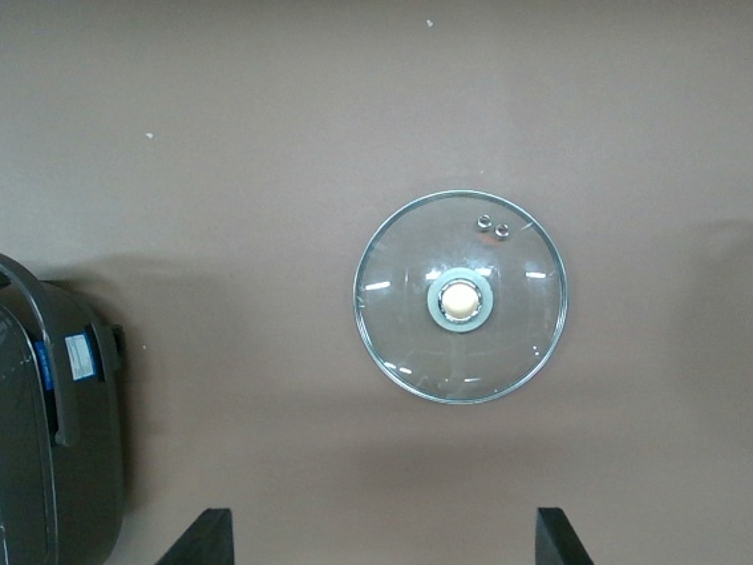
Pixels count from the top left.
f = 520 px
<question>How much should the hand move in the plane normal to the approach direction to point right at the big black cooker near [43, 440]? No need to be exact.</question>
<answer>It's 0.33 meters left and 0.07 meters down in the gripper's frame.</answer>
